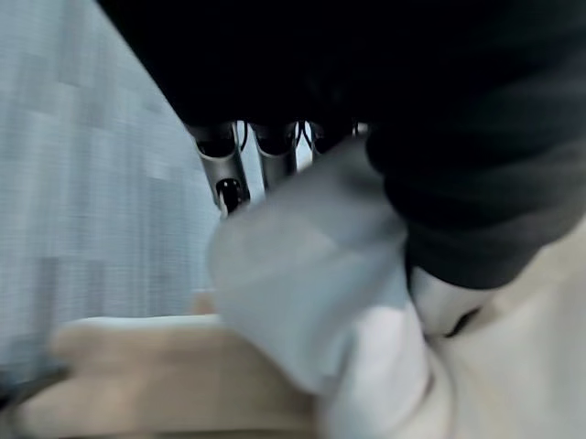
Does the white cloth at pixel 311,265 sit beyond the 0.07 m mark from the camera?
yep
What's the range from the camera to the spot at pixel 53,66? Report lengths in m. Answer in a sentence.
From the lens, the spot at pixel 53,66 is about 0.583 m away.
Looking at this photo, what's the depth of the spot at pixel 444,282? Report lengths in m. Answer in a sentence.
The spot at pixel 444,282 has a depth from the camera of 0.087 m.
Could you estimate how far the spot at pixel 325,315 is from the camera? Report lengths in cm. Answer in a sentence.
From the lens, the spot at pixel 325,315 is about 9.6 cm away.
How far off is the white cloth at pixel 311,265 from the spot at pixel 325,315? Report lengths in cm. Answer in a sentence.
The 3D distance between the spot at pixel 325,315 and the white cloth at pixel 311,265 comes to 1.8 cm.
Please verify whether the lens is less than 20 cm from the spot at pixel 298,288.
yep
